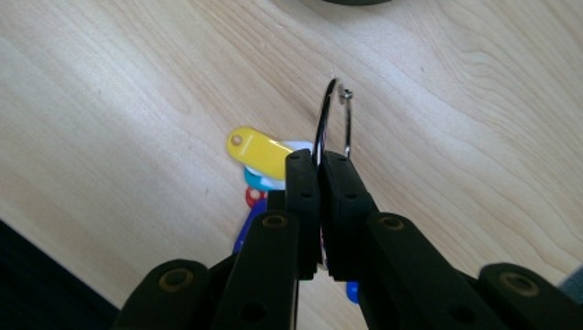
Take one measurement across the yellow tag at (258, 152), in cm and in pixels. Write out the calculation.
True size ≈ 2.2 cm
Edge pixels: (251, 167), (267, 136)
Size in the image = √((267 − 251)² + (167 − 136)²) = 35 px
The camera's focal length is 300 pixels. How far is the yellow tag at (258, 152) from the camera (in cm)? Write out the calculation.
Distance = focal length × true size ÷ size in the image = 300 × 2.2 ÷ 35 = 18.9 cm
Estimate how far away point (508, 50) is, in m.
0.187
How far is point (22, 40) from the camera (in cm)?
17.3
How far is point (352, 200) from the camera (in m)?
0.077
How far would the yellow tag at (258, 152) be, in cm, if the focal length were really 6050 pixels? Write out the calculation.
Distance = focal length × true size ÷ size in the image = 6050 × 2.2 ÷ 35 = 380.3 cm
